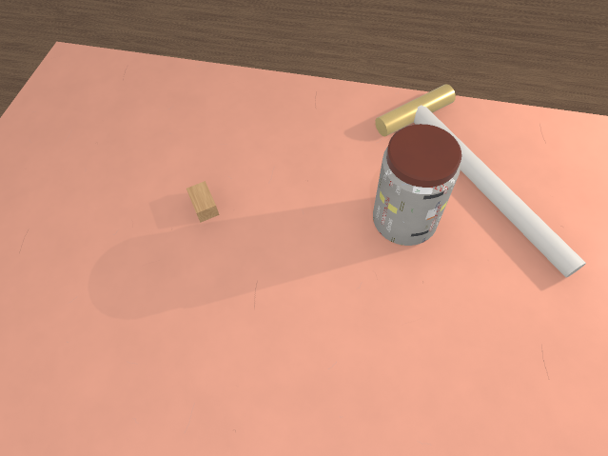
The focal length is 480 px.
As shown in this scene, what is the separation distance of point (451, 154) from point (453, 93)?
22.2 cm

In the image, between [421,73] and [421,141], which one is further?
[421,73]

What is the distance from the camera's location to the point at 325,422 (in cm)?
47.2

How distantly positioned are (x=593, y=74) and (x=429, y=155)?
1456mm

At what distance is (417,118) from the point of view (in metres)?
0.631

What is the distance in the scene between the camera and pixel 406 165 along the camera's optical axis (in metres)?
0.457

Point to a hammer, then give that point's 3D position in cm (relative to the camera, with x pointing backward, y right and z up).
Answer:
(484,179), at (-57.6, 21.1, 5.7)

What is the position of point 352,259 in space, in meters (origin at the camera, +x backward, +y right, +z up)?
(-0.556, 0.055, -0.035)

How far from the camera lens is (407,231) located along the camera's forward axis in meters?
0.529

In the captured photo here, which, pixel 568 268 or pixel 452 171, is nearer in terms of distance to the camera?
pixel 452 171

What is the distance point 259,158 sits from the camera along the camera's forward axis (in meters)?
0.630

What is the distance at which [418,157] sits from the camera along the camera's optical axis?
46.1 centimetres

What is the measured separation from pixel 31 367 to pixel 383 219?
1.335 ft

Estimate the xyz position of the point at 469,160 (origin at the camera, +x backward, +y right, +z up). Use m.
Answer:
(-0.589, 0.198, 0.081)

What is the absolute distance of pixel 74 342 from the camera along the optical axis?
51.5cm

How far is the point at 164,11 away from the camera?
1.835 meters

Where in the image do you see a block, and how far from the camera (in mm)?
[203, 201], 574 mm

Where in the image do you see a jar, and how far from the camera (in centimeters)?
(416,183), 45.6 centimeters

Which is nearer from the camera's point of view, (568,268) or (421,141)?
(421,141)

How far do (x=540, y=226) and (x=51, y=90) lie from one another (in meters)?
0.690
